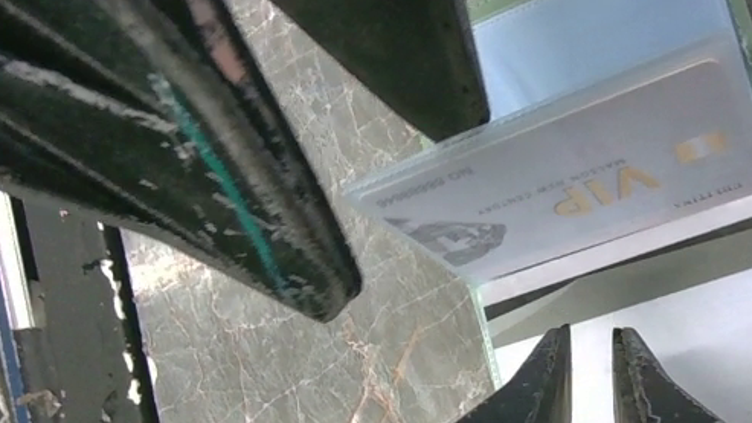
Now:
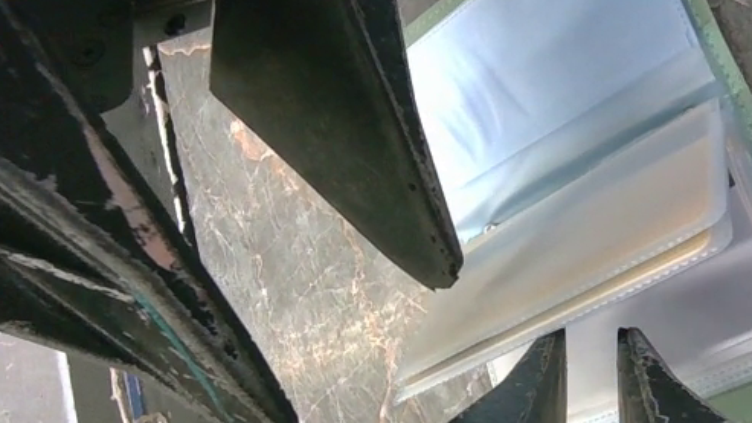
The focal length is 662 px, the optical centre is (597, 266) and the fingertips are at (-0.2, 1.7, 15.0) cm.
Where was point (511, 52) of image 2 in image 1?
[554, 77]
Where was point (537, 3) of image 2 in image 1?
[589, 32]
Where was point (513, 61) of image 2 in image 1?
[555, 86]
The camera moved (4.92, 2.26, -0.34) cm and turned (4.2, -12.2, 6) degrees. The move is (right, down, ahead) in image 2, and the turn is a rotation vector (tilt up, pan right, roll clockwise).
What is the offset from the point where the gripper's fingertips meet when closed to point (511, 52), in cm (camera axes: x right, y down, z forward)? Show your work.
Same point in image 1: (554, 77)
Lens distortion: small
Corrected for the turn = (554, 77) rotated by (-4.2, 12.2, -6) degrees = (678, 126)
Parallax in x = 678 − 511 = 167 px
Pixels from centre = 678 − 597 = 81 px
Depth = (focal length × move right − pixels from centre × move ahead) / parallax = (662 × 4.92 − 81 × (-0.34)) / 167 = (3257.04 − (-27.54)) / 167 = 3284.58 / 167 = 19.7 cm
Right of the camera = (x − centre x) × depth / focal length = (511 − 597) × 19.7 / 662 = -2.6 cm
Down from the camera = (y − centre y) × depth / focal length = (52 − 266) × 19.7 / 662 = -6.4 cm
Offset = (right, down, depth) − fingertips = (-2.6, -6.4, 19.7) − (-0.2, 1.7, 15.0) = (-2.4, -8.1, 4.7) cm
Between the fingers? no
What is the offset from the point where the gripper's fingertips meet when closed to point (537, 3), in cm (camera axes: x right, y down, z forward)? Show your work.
Same point in image 1: (589, 32)
Lens distortion: small
Corrected for the turn = (589, 32) rotated by (-4.2, 12.2, -6) degrees = (708, 77)
Parallax in x = 708 − 537 = 171 px
Pixels from centre = 708 − 597 = 111 px
Depth = (focal length × move right − pixels from centre × move ahead) / parallax = (662 × 4.92 − 111 × (-0.34)) / 171 = (3257.04 − (-37.74)) / 171 = 3294.78 / 171 = 19.3 cm
Right of the camera = (x − centre x) × depth / focal length = (537 − 597) × 19.3 / 662 = -1.7 cm
Down from the camera = (y − centre y) × depth / focal length = (3 − 266) × 19.3 / 662 = -7.7 cm
Offset = (right, down, depth) − fingertips = (-1.7, -7.7, 19.3) − (-0.2, 1.7, 15.0) = (-1.5, -9.4, 4.3) cm
Between the fingers? no
